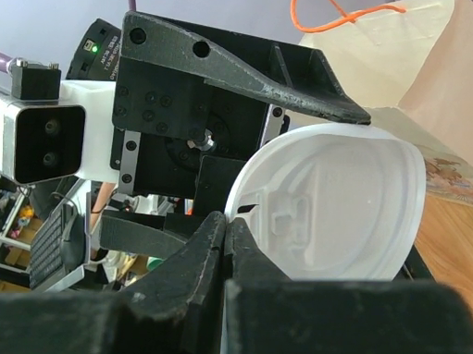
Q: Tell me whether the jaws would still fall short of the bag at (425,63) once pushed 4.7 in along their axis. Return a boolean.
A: True
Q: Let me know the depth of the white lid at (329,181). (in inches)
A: 6.6 in.
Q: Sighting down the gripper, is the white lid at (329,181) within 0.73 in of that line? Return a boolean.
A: False
